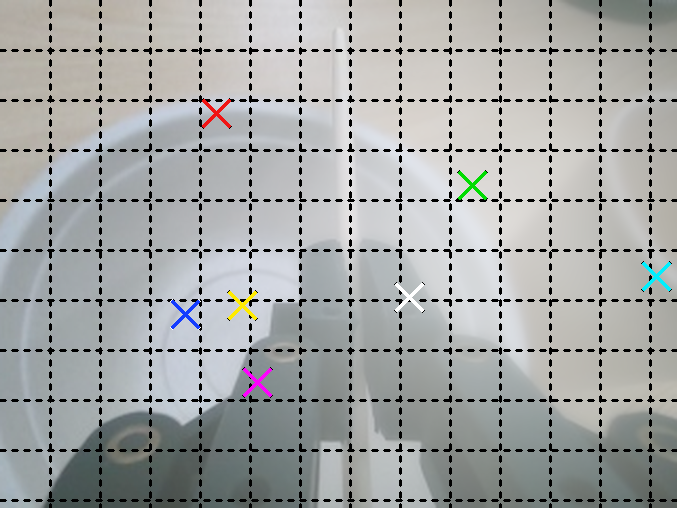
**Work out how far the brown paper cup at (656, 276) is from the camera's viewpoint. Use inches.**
3.9 in

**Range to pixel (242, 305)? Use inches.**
6.1 in

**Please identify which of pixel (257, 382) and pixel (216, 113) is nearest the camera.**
pixel (257, 382)

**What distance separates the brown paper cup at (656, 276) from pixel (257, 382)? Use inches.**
3.4 in

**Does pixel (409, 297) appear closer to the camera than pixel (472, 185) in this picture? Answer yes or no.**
yes

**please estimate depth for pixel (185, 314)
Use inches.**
5.8 in

